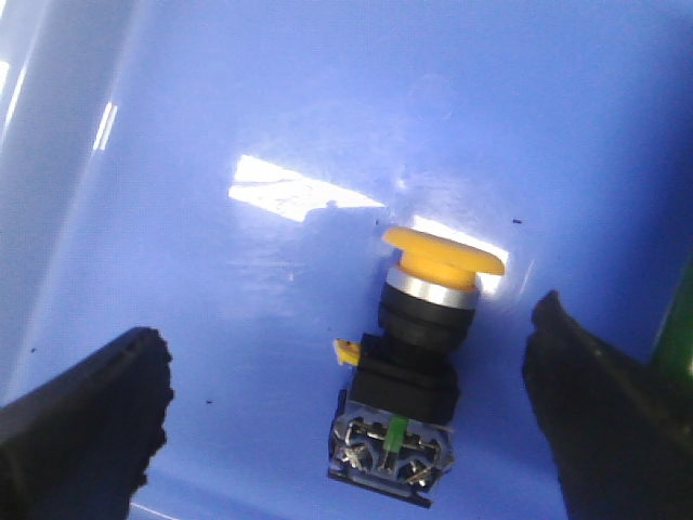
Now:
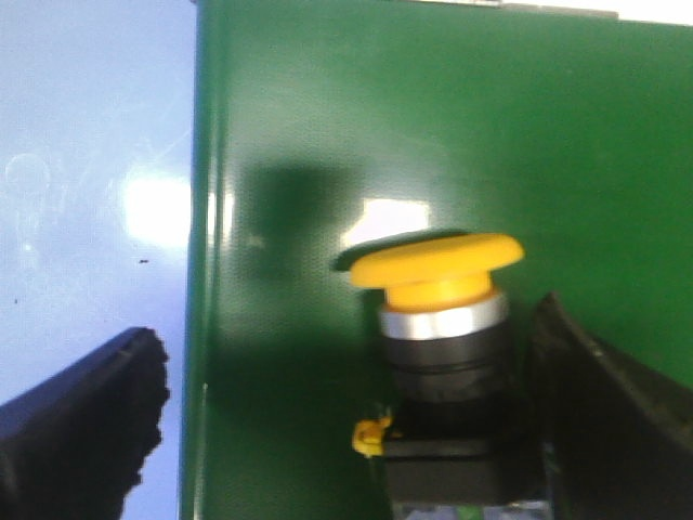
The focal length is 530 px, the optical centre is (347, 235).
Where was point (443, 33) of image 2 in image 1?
out of view
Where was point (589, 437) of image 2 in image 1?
on the gripper
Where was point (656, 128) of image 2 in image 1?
out of view
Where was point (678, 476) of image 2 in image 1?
on the gripper
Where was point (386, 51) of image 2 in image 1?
out of view
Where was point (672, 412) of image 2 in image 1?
on the gripper
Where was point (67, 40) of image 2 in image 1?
out of view
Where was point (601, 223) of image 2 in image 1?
out of view
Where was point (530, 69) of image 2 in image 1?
out of view
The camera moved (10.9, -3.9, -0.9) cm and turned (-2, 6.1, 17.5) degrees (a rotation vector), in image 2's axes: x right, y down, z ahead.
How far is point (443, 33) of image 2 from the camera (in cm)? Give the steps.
In image 1: out of view, so can't triangulate
Estimated depth: about 13.9 cm
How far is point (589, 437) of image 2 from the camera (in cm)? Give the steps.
In image 1: it moves with the camera, so can't triangulate
Estimated depth: about 9.4 cm
